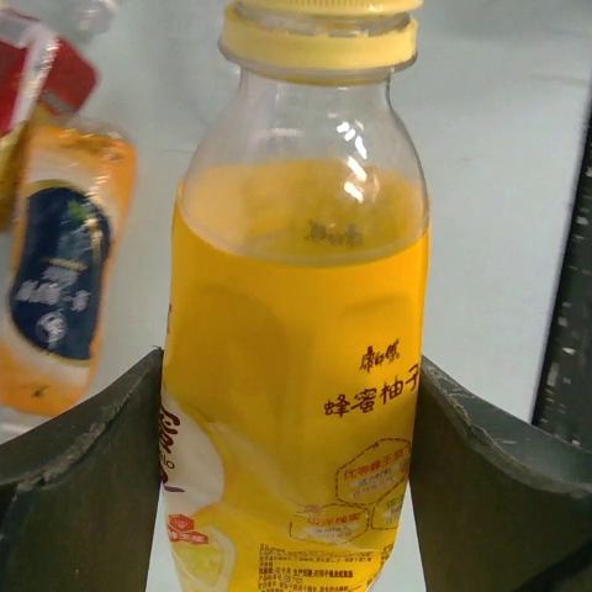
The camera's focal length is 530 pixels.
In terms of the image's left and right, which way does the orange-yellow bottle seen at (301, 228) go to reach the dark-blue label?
left
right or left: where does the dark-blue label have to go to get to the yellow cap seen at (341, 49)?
right
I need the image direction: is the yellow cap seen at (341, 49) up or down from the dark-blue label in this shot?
up
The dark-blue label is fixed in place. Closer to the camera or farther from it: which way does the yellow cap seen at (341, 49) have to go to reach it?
farther
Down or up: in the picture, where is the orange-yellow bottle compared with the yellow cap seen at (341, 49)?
down
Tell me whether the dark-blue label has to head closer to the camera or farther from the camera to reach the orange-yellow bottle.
closer
